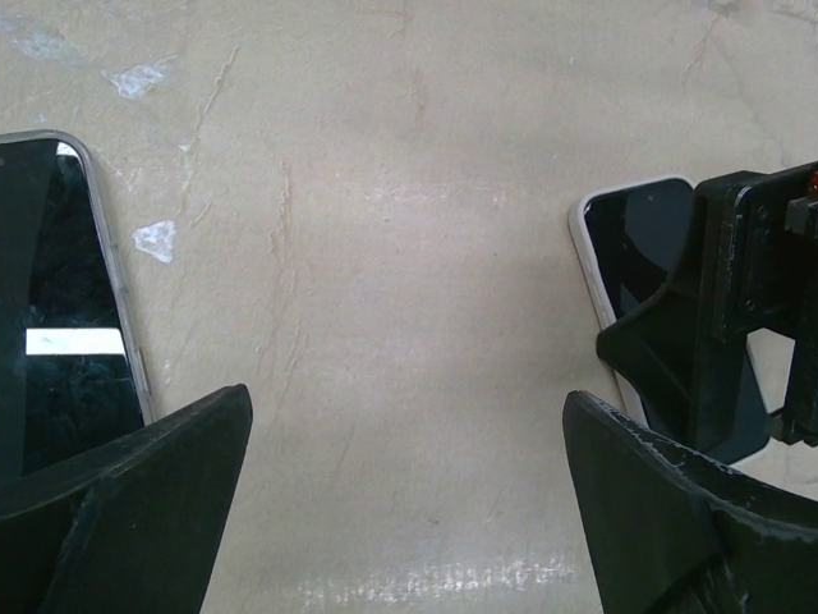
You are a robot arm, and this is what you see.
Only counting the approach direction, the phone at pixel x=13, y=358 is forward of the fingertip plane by 0.038 m.
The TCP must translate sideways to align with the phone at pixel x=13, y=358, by 0.144 m to the left.
